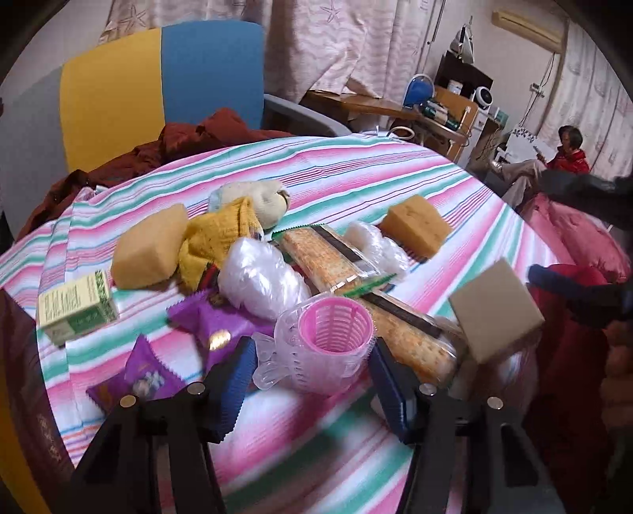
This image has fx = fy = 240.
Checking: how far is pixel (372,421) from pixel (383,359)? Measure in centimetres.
7.2

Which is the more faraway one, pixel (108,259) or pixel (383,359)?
pixel (108,259)

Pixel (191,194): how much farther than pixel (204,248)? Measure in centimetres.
10.7

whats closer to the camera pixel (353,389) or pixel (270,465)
pixel (270,465)

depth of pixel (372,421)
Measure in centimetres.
13.6

